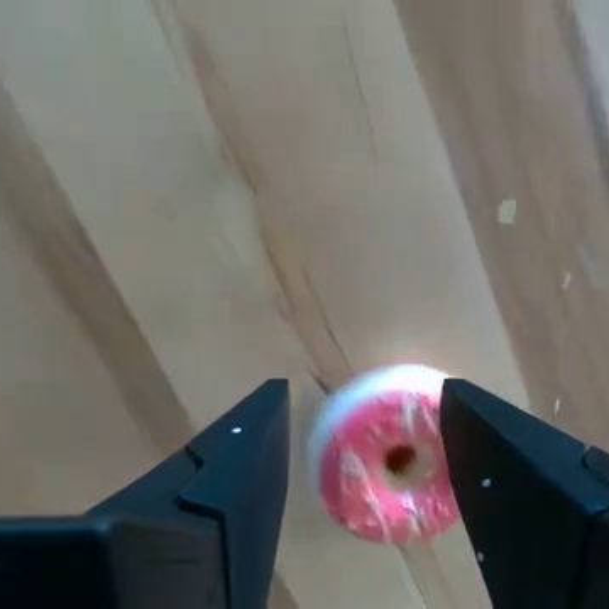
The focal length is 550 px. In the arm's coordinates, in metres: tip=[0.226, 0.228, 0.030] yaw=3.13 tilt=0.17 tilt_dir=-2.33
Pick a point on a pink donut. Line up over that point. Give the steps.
Pink donut: at (389, 457)
Going straight down, the gripper lands at: (346, 345)
Gap right in the picture ~ 0.009 m
Gap up in the picture ~ -0.026 m
Picture right, in the arm's axes = (cos(yaw), sin(yaw)) = (cos(3.13), sin(3.13)) = (-1.000, 0.012)
Picture up, in the arm's axes = (-sin(yaw), cos(yaw)) = (-0.012, -1.000)
Move = gap right * picture right + gap up * picture up = 0.009 * (-1.000, 0.012) + (-0.026) * (-0.012, -1.000) = (-0.009, 0.026) m
Goal = tip + move = (0.226, 0.228) + (-0.009, 0.026) = (0.217, 0.254) m
Distance to move = sqrt((-0.009)**2 + 0.026**2) = 0.028 m
Already lined up (within 0.02 m)? 0.028 >= 0.02, so no
